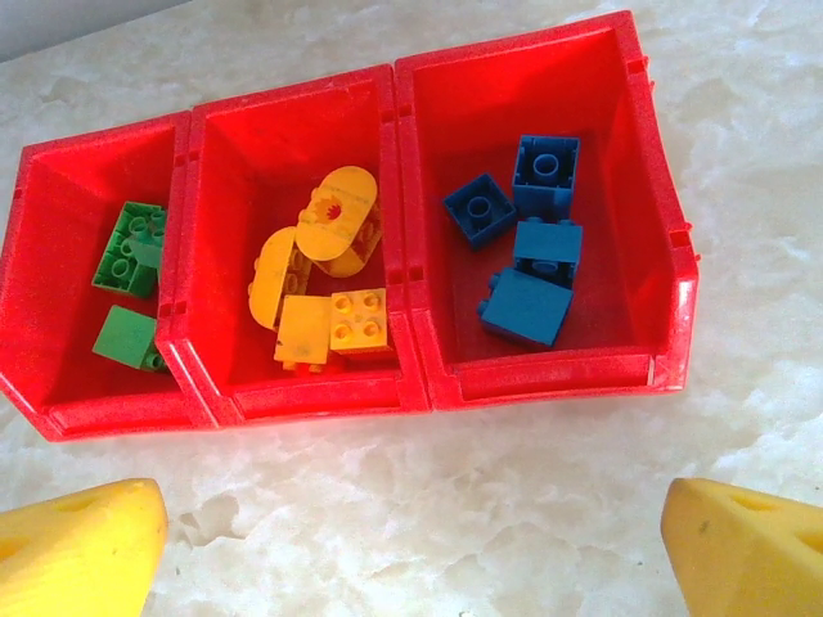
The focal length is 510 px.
[request] Comparing the yellow brick seen at (358, 311) with the green brick seen at (124, 341), which one lies closer to the fingertips of the gripper?
1: the green brick
2: the yellow brick
[reply] 2
[request] Distance check: which is closer to the gripper's fingertips, the blue brick seen at (481, 208) or the red tray seen at (233, 166)?
1: the blue brick
2: the red tray
[reply] 1
